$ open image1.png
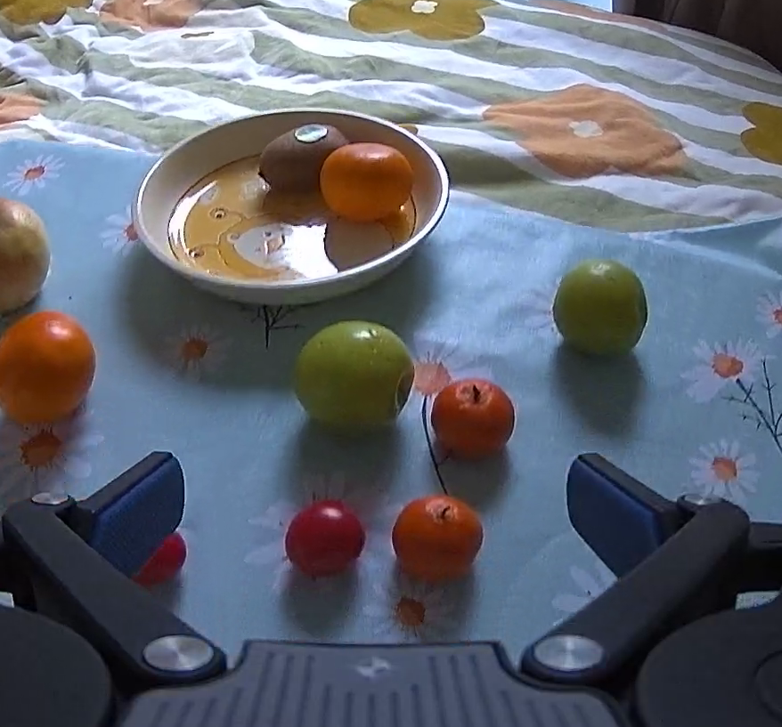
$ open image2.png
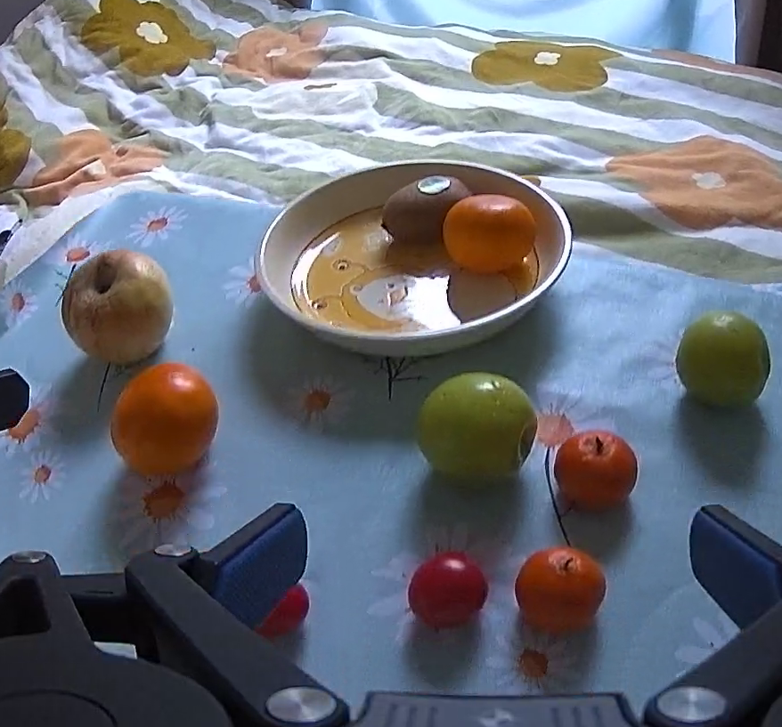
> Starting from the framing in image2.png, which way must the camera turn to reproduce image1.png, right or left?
Right.
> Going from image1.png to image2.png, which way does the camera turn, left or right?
Left.
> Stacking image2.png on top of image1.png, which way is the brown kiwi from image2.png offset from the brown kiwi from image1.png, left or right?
Right.
